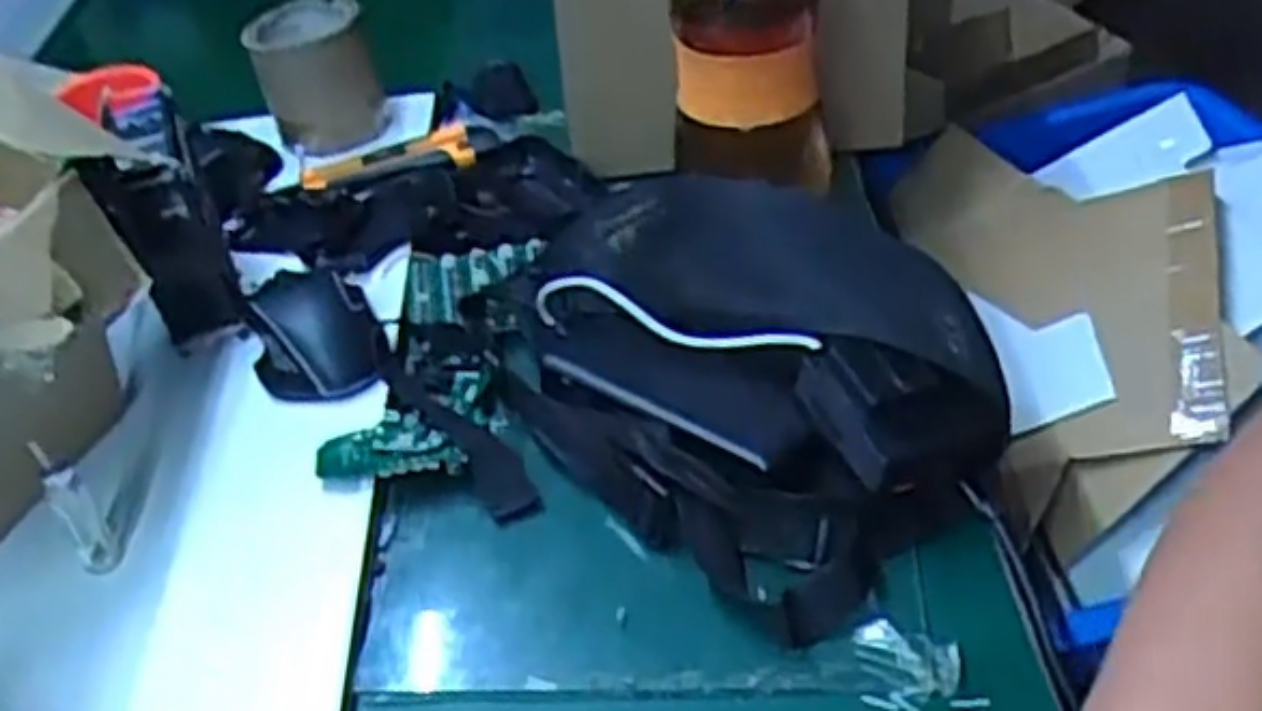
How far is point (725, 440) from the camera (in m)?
0.622
